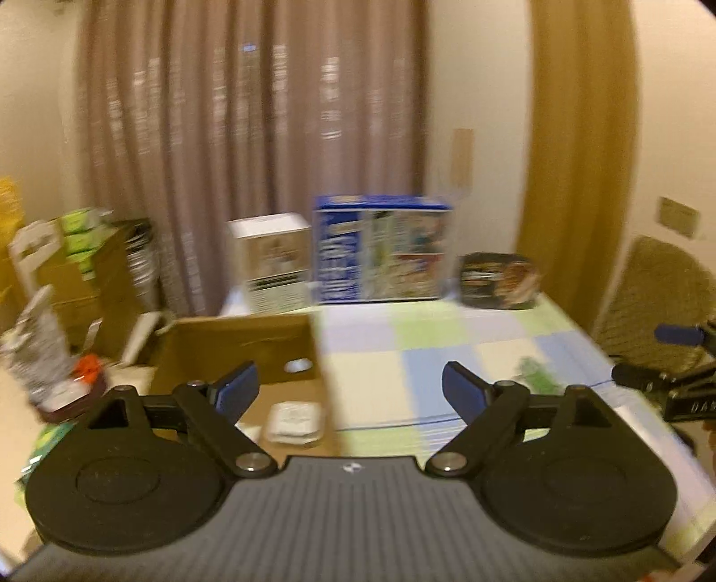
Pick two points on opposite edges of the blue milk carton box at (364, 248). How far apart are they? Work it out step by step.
True size ≈ 28.1 cm
Endpoints: (314, 249), (444, 248)
Size in pixels = √((444 - 314)² + (249 - 248)²) = 130 px
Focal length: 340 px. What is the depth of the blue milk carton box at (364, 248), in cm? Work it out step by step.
Depth = focal length · true size / size in pixels = 340 · 28.1 / 130 = 73.5 cm
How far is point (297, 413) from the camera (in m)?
0.43
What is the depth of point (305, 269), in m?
0.69
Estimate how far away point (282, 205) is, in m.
1.53
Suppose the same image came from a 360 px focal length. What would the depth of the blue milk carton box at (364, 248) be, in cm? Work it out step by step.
Depth = focal length · true size / size in pixels = 360 · 28.1 / 130 = 77.8 cm
